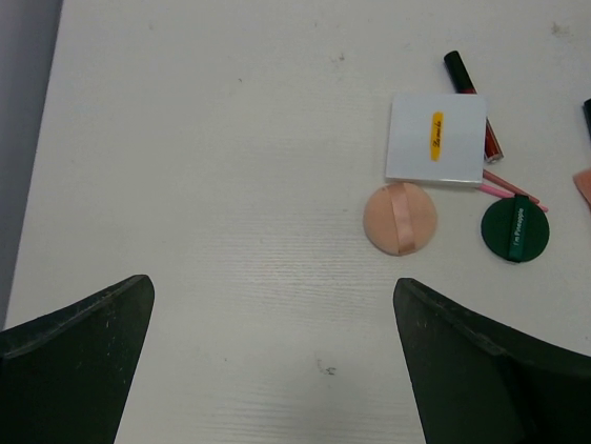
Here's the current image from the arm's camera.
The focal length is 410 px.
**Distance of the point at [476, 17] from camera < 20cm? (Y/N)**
N

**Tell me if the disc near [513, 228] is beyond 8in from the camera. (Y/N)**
Y

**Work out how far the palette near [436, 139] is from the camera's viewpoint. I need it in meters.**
Looks like 0.336m.

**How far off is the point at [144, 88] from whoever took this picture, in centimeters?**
It's 39.1cm away.

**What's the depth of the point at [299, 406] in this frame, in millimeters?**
Estimated at 313mm.

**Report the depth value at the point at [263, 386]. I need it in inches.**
The depth is 12.6in.

